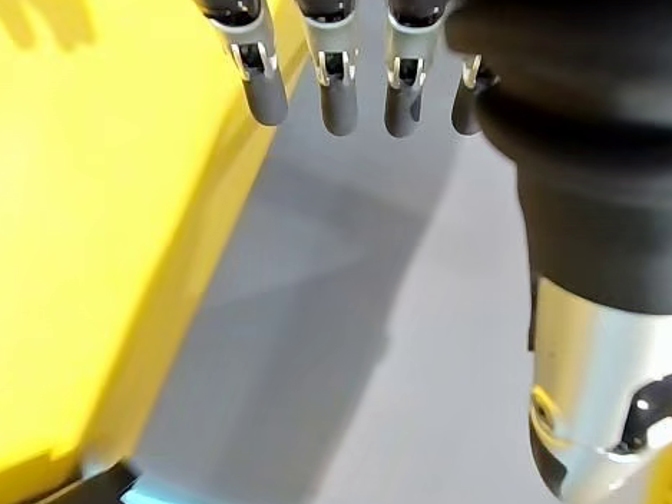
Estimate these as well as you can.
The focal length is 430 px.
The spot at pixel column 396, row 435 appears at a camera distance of 814 mm.
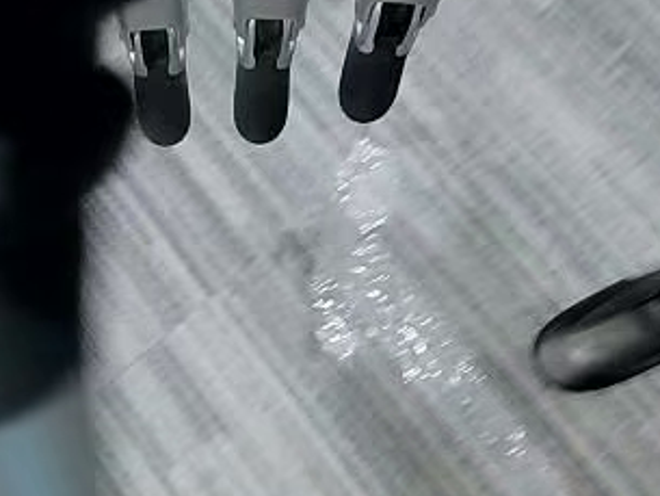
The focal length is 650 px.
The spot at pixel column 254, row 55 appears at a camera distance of 127 mm.
